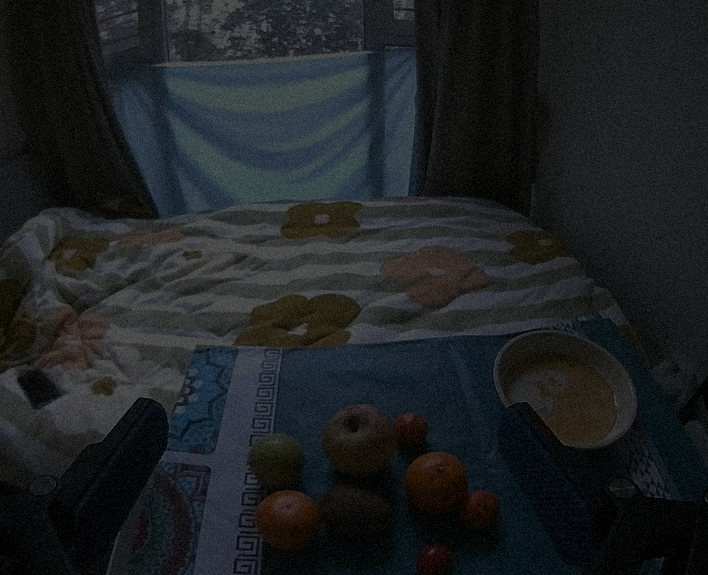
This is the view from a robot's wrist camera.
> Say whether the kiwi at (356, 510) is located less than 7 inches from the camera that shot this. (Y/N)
N
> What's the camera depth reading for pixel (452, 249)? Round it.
45 inches
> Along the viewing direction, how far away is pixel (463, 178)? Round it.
63 inches
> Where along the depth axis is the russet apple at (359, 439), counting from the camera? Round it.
13 inches
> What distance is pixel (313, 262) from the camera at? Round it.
43 inches
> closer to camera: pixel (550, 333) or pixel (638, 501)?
Pixel (638, 501)
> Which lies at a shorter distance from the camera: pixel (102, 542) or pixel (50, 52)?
Pixel (102, 542)
